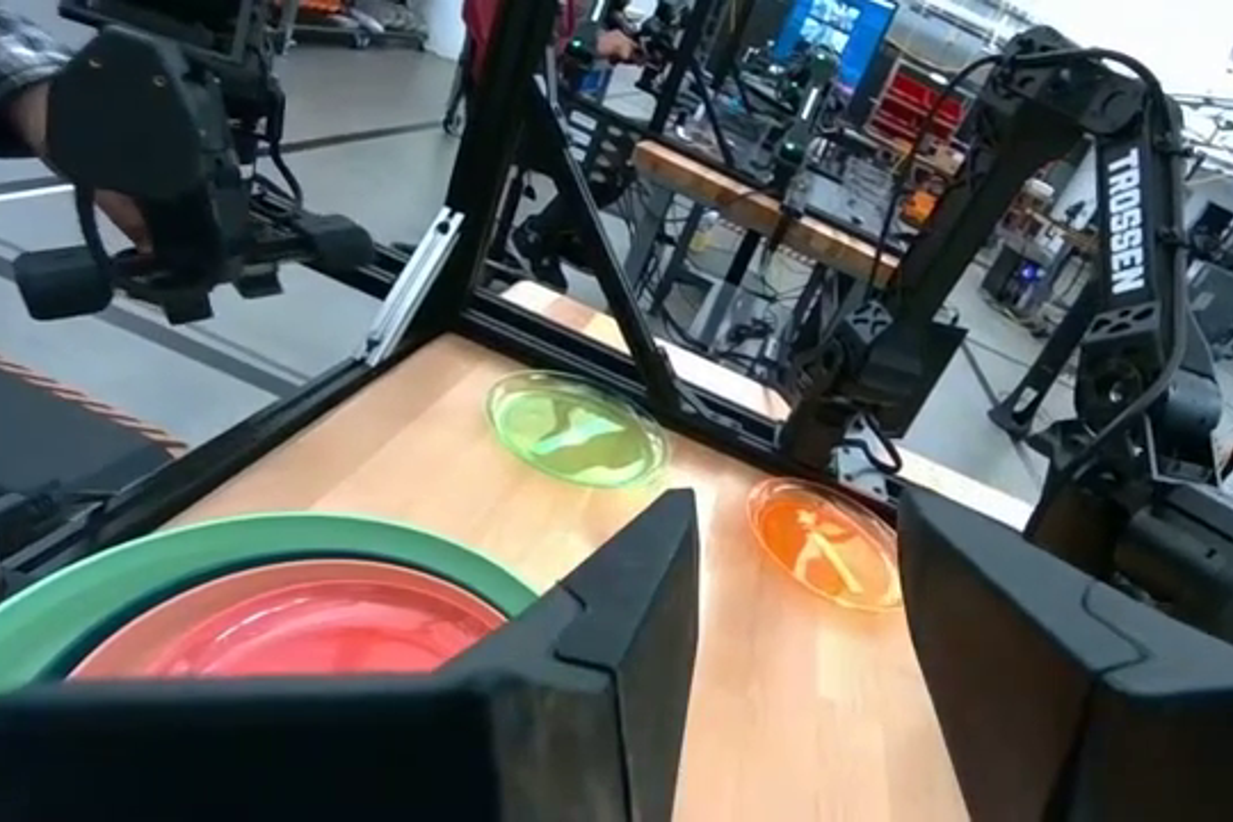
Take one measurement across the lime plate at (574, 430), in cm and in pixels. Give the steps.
Actual size ≈ 15.3 cm
Opposite edges: (487, 401), (664, 460)
Apparent size = sqrt((664 - 487)^2 + (460 - 401)^2) = 187 px
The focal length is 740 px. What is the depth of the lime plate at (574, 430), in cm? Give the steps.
Depth = focal length * actual size / apparent size = 740 * 15.3 / 187 = 60.5 cm
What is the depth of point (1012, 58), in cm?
52.2
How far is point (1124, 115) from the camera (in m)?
0.463
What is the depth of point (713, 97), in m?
2.124
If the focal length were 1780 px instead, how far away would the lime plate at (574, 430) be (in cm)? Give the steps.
Depth = focal length * actual size / apparent size = 1780 * 15.3 / 187 = 145.6 cm
